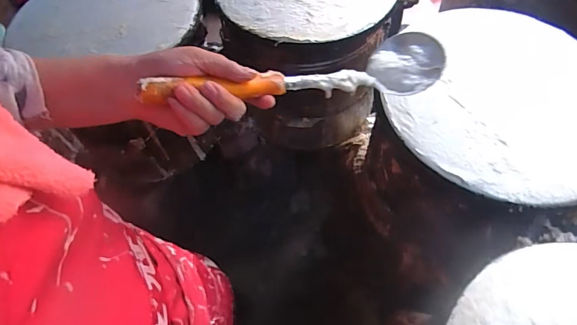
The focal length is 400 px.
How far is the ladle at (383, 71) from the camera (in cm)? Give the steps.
Edge pixels: (145, 79), (446, 66)
Physical size ≈ 33.3 cm
Apparent size = √((446 - 145)² + (79 - 66)²) = 301 px
Depth = focal length · physical size / apparent size = 400 · 33.3 / 301 = 44.3 cm
